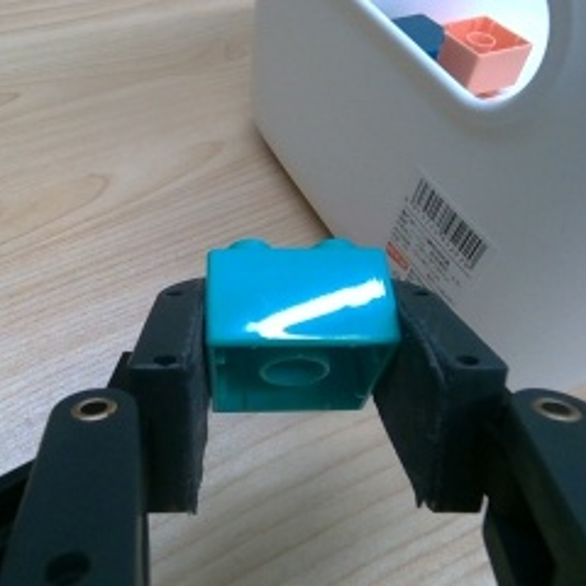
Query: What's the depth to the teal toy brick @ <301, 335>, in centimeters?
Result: In camera coordinates, the teal toy brick @ <301, 335> has a depth of 8.7 centimetres.
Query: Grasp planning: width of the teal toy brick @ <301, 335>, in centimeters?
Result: Side to side, the width of the teal toy brick @ <301, 335> is about 3.2 centimetres.
